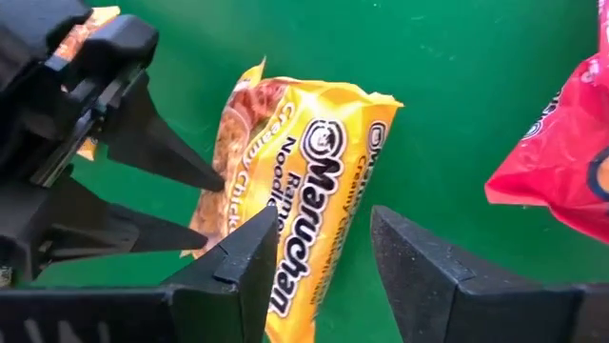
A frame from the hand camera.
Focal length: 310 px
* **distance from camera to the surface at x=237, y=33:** 24 cm
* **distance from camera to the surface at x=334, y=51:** 20 cm
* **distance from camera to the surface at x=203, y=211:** 22 cm
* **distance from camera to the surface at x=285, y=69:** 21 cm
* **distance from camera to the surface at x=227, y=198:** 20 cm
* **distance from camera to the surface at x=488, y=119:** 15 cm
